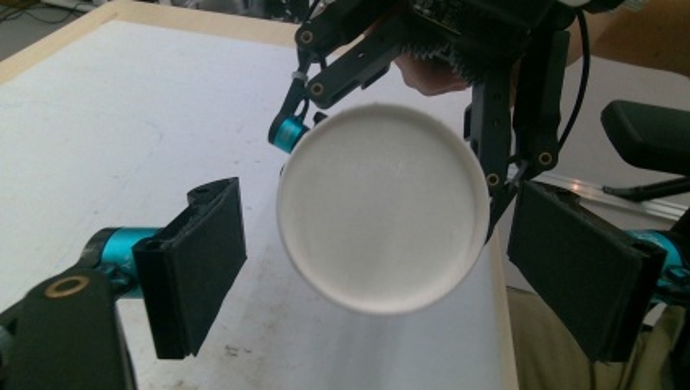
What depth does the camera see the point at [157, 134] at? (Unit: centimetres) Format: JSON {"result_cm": 33.5}
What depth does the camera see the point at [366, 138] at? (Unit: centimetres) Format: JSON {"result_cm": 9.7}
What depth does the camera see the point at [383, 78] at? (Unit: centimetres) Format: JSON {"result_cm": 43.5}
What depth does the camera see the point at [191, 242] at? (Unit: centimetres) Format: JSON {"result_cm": 7.3}
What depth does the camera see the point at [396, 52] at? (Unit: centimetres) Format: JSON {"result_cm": 14.6}
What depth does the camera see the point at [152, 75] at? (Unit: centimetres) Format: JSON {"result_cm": 40.1}
